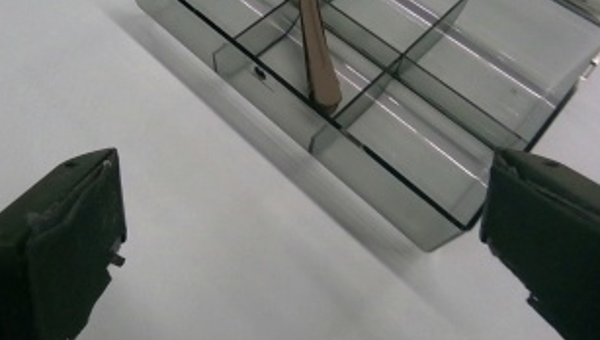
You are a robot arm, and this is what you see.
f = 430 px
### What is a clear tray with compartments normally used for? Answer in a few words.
Sorting and storing small items

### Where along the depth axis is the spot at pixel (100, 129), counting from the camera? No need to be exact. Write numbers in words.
nineteen centimetres

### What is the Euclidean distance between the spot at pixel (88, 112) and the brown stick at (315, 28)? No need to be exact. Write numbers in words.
eleven centimetres

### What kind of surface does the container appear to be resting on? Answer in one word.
Table

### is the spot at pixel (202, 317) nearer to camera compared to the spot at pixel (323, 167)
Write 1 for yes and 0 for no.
1

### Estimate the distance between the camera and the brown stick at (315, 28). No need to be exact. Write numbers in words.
twenty centimetres

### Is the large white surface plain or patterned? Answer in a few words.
Plain, with no pattern

